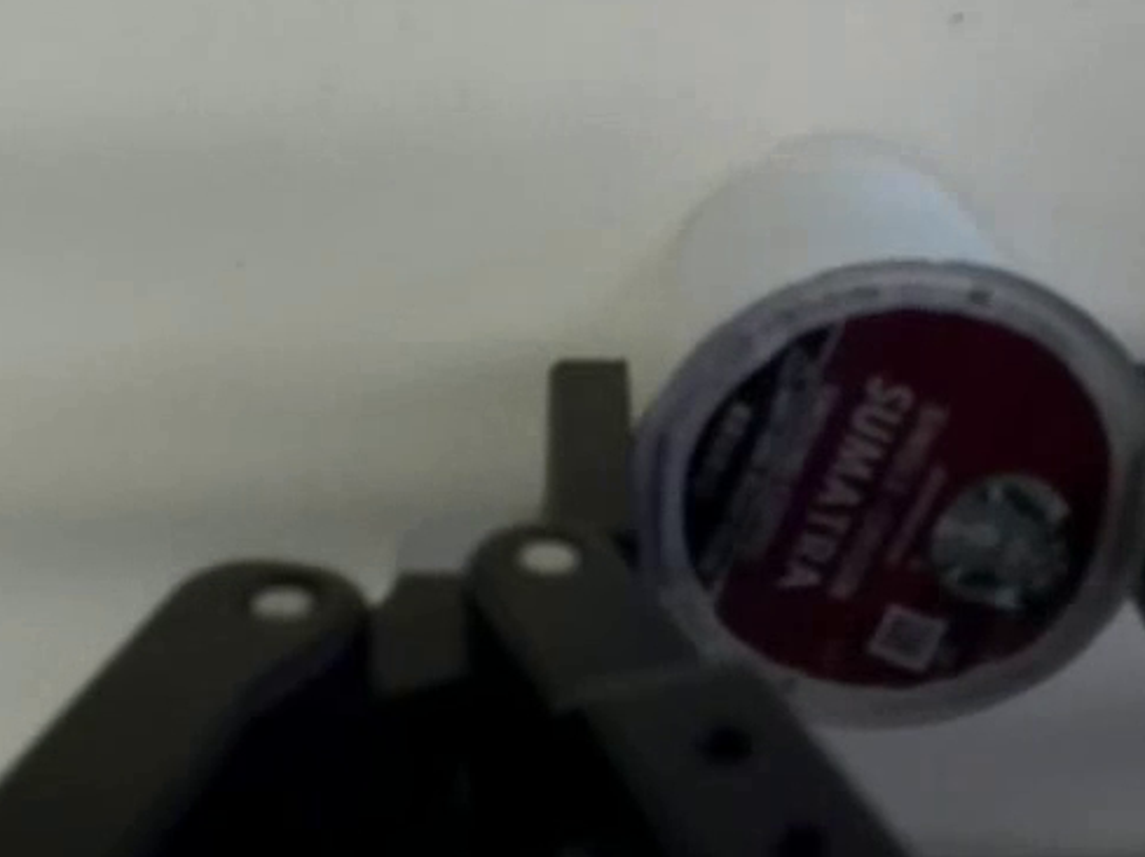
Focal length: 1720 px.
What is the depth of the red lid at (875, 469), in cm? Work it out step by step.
Real size ≈ 4.9 cm
Opposite edges: (686, 351), (1113, 617)
Apparent size = √((1113 - 686)² + (617 - 351)²) = 503 px
Distance = focal length · real size / apparent size = 1720 · 4.9 / 503 = 16.8 cm
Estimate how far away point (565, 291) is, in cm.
20.7
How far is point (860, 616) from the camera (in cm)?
16.5
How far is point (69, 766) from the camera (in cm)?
10.0
